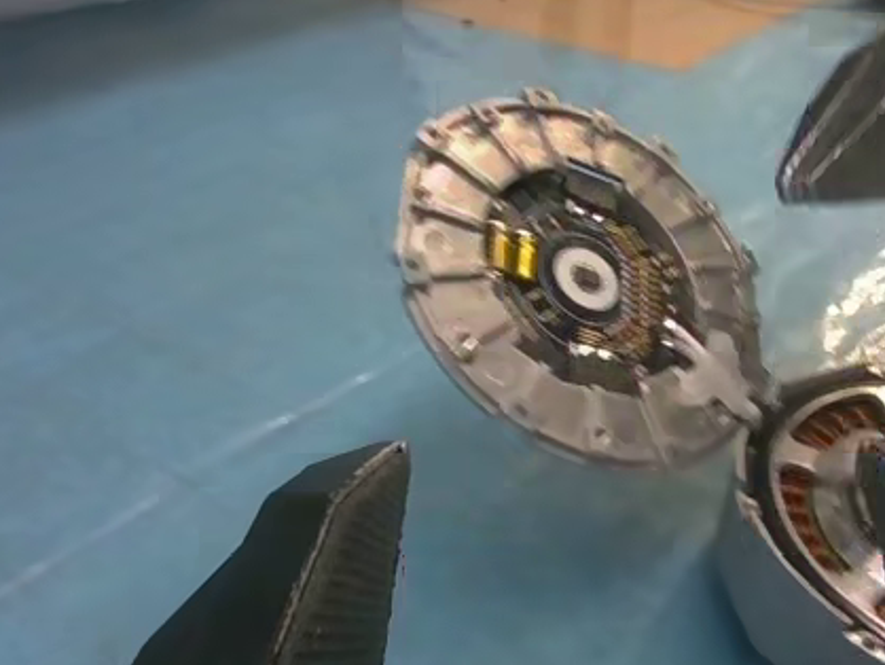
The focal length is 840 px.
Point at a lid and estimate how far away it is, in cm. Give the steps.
Position in the image: (583, 289)
Edge pixels: (455, 111), (699, 457)
Size in pixels = sqrt((699 - 455)^2 + (457 - 111)^2) = 423 px
Real size: about 8.9 cm
Distance = focal length * real size / size in pixels = 840 * 8.9 / 423 = 17.7 cm
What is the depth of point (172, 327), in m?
0.263
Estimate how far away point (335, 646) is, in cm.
7.5
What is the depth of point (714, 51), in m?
0.542
